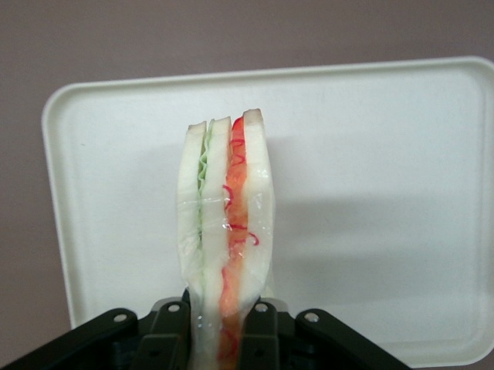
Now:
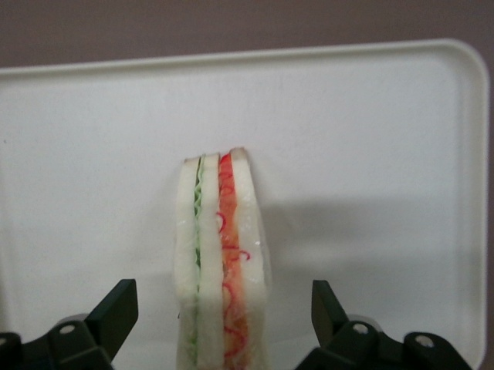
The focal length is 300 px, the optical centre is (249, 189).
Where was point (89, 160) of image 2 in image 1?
[154, 161]
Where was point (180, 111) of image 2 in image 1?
hidden
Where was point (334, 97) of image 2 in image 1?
[370, 107]
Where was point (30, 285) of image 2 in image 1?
[101, 268]
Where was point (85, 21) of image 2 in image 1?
[153, 40]
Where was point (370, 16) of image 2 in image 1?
[404, 35]
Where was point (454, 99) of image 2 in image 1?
[478, 110]
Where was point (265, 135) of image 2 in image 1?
[308, 140]
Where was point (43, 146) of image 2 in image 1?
[115, 148]
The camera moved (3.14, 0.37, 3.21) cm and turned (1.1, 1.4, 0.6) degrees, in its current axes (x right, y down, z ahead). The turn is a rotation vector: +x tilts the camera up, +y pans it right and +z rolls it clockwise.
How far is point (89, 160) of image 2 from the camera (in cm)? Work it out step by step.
Same point in image 1: (154, 161)
Lens distortion: small
Corrected for the turn = (154, 161) rotated by (-1.1, -1.4, -0.6) degrees = (146, 168)
Parallax in x = 146 − 89 = 57 px
Pixels from centre = 146 − 249 = -103 px
Depth = (focal length × move right − pixels from centre × move ahead) ÷ parallax = (300 × 3.14 − (-103) × 3.21) ÷ 57 = (942 − (-330.63)) ÷ 57 = 1272.63 ÷ 57 = 22.3 cm
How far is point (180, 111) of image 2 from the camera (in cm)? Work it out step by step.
Same point in image 1: hidden, so can't triangulate
Estimated depth ≈ 21.8 cm
